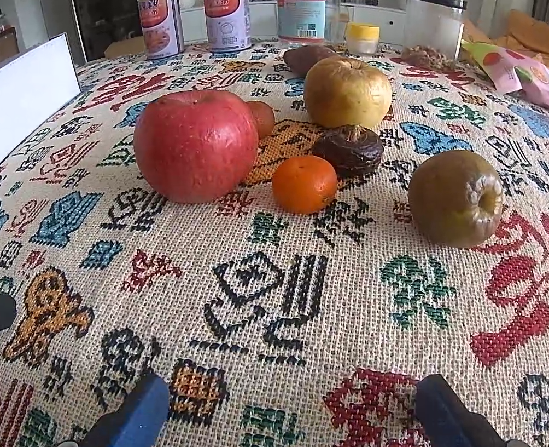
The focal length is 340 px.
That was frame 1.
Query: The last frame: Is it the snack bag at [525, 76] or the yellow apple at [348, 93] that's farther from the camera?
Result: snack bag
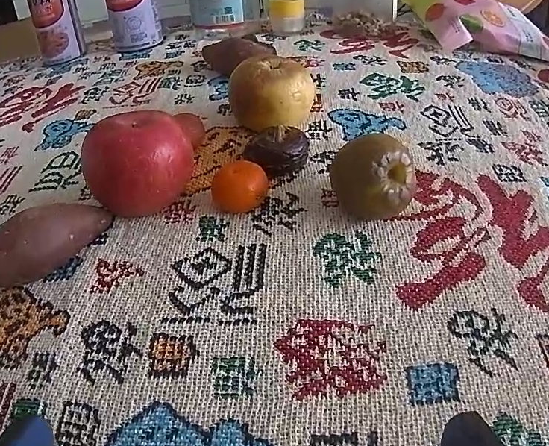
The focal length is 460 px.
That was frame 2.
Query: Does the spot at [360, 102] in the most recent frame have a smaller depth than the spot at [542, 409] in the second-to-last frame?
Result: no
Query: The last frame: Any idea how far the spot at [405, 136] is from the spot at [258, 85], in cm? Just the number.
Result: 11.6
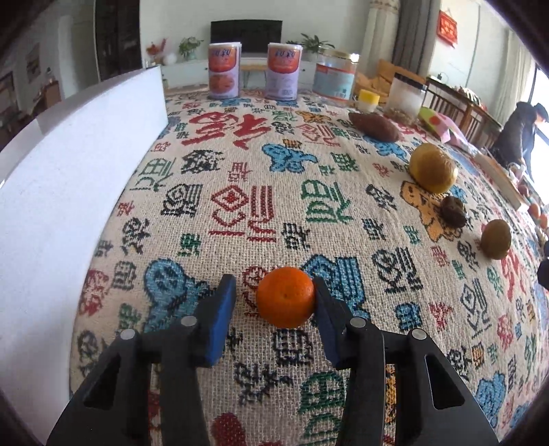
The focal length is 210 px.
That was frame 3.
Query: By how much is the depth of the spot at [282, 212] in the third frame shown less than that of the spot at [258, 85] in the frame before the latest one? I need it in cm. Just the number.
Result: 14.4
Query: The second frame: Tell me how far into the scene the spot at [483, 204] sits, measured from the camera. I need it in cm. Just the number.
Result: 26.7
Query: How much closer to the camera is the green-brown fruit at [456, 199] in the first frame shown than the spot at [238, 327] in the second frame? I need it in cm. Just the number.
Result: 7.5
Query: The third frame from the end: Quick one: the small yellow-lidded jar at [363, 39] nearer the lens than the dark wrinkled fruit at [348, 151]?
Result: no
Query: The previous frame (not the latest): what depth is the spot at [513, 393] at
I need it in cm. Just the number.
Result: 16.9
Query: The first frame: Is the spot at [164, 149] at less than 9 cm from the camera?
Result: no
